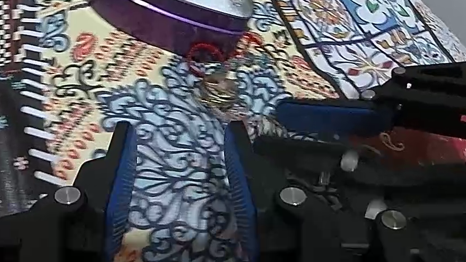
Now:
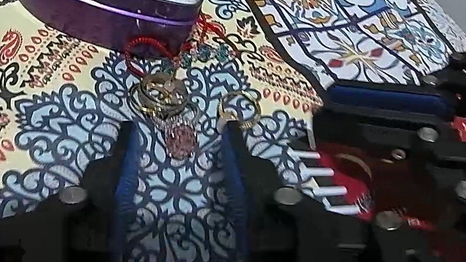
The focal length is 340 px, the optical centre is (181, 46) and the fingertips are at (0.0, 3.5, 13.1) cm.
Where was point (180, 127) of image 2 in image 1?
[235, 117]
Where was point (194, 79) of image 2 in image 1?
[241, 80]
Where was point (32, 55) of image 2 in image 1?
[107, 54]
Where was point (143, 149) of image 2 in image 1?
[206, 134]
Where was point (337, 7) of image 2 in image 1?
[354, 24]
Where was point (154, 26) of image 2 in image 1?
[211, 35]
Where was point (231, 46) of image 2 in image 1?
[269, 54]
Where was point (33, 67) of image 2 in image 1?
[110, 64]
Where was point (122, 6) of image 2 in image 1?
[187, 16]
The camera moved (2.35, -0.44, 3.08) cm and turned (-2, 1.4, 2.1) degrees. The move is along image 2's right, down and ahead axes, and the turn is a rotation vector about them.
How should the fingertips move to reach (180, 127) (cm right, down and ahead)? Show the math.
Match in image 1: (235, 117)
Lens distortion: small
With the camera's turn undone = (235, 117) rotated by (2, -1.4, -2.1) degrees = (229, 103)
Disparity in x = 229 - 180 = 49 px
Pixels from centre = 229 - 181 = 48 px
Depth = (focal length × move right - pixels from centre × move ahead) / disparity = (340 × 2.35 - 48 × 3.08) / 49 = (799 - 147.84) / 49 = 651.16 / 49 = 13.3 cm
Right of the camera = (x - centre x) × depth / focal length = (180 - 181) × 13.3 / 340 = 0.0 cm
Down from the camera = (y - centre y) × depth / focal length = (127 - 46) × 13.3 / 340 = 3.2 cm
Offset = (right, down, depth) - fingertips = (0.0, 3.2, 13.3) - (0.0, 3.5, 13.1) = (0.0, -0.3, 0.2) cm
Would closing now pinch that exact spot? yes
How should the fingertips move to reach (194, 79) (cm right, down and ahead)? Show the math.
Match in image 1: (241, 80)
Lens distortion: small
With the camera's turn undone = (241, 80) rotated by (2, -1.4, -2.1) degrees = (233, 66)
Disparity in x = 233 - 194 = 39 px
Pixels from centre = 233 - 181 = 52 px
Depth = (focal length × move right - pixels from centre × move ahead) / disparity = (340 × 2.35 - 52 × 3.08) / 39 = (799 - 160.16) / 39 = 638.84 / 39 = 16.4 cm
Right of the camera = (x - centre x) × depth / focal length = (194 - 181) × 16.4 / 340 = 0.6 cm
Down from the camera = (y - centre y) × depth / focal length = (79 - 46) × 16.4 / 340 = 1.6 cm
Offset = (right, down, depth) - fingertips = (0.6, 1.6, 16.4) - (0.0, 3.5, 13.1) = (0.6, -1.9, 3.3) cm
Would closing now pinch that exact spot? no
